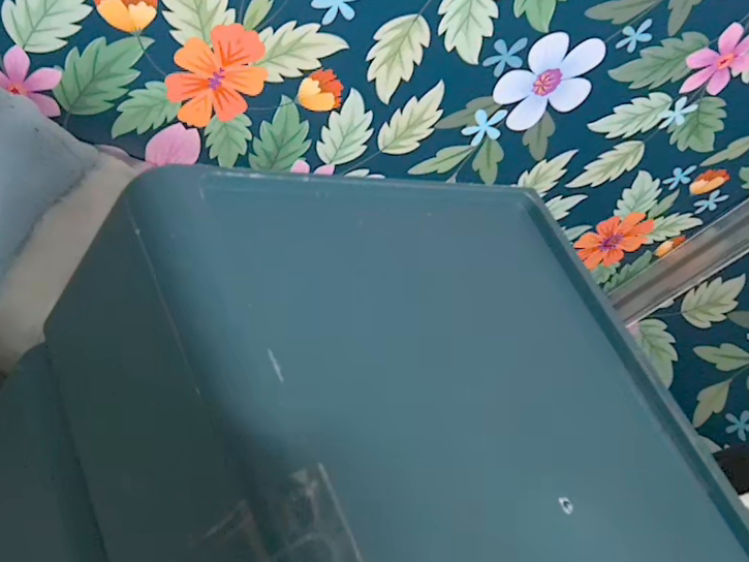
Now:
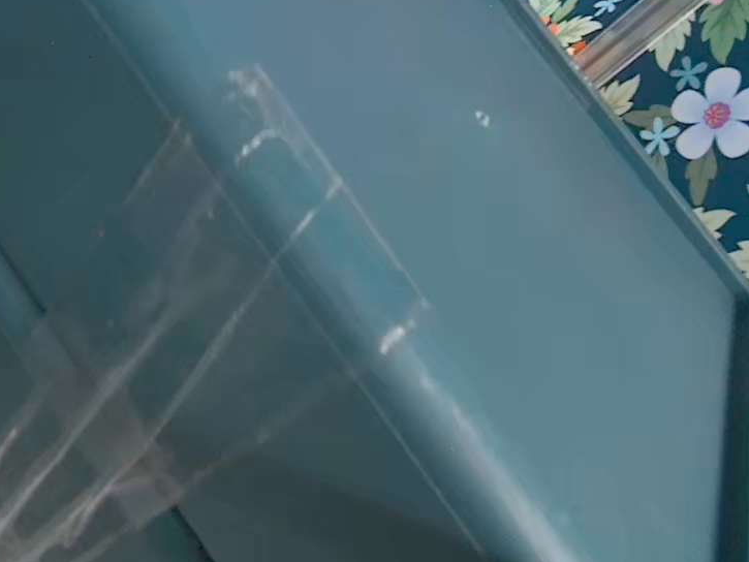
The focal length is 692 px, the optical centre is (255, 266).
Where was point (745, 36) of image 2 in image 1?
out of view
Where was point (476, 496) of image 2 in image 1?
out of view
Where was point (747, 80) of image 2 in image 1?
out of view
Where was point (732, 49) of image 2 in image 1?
out of view
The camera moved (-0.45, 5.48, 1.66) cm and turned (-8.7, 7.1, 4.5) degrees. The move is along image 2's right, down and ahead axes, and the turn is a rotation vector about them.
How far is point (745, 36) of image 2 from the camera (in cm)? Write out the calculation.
In image 1: out of view, so can't triangulate
Depth ≈ 70.4 cm
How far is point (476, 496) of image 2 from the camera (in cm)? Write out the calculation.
In image 1: out of view, so can't triangulate
Depth ≈ 10.6 cm
